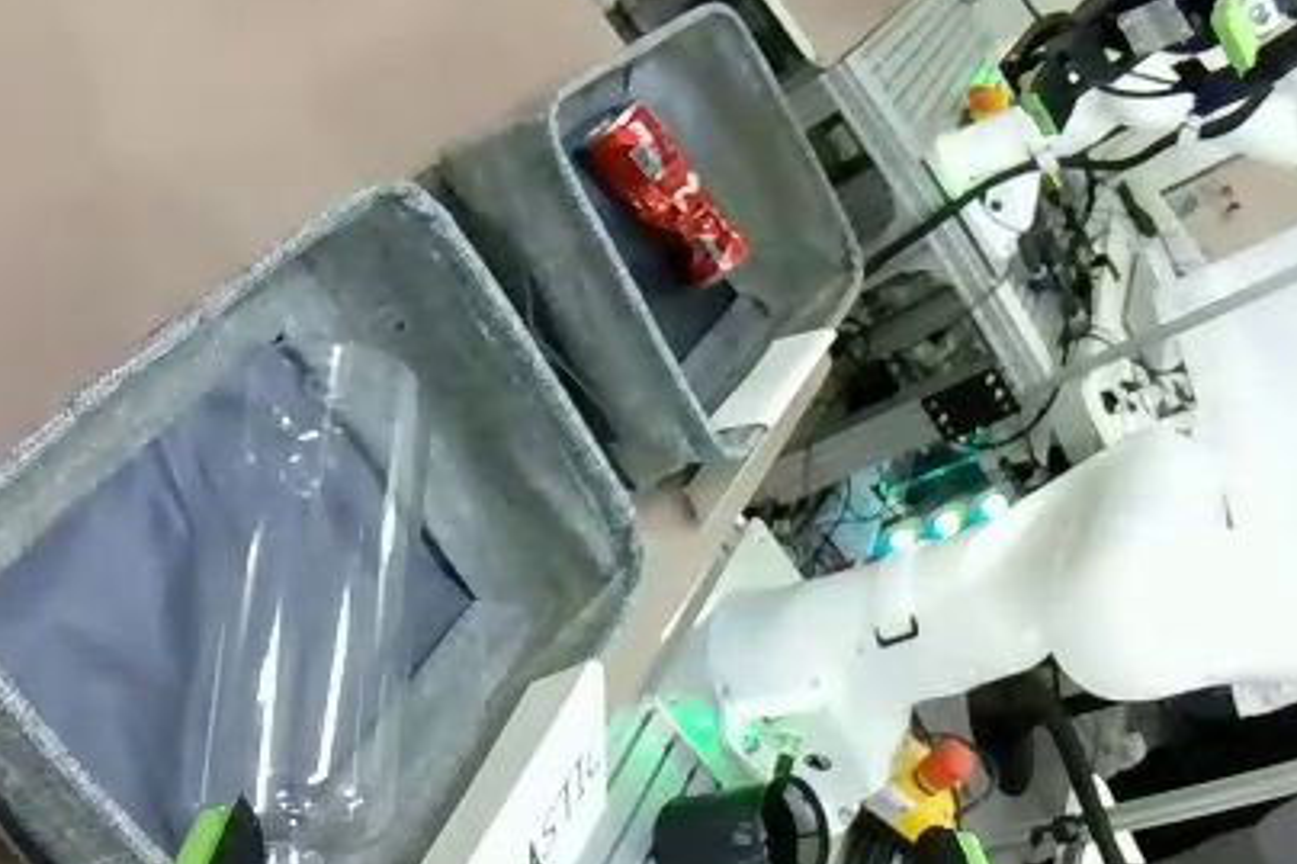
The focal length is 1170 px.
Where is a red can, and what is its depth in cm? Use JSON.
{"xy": [662, 191], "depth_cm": 73.1}
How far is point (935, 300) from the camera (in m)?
1.886
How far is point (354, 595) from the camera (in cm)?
52.5
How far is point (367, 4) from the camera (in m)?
0.659
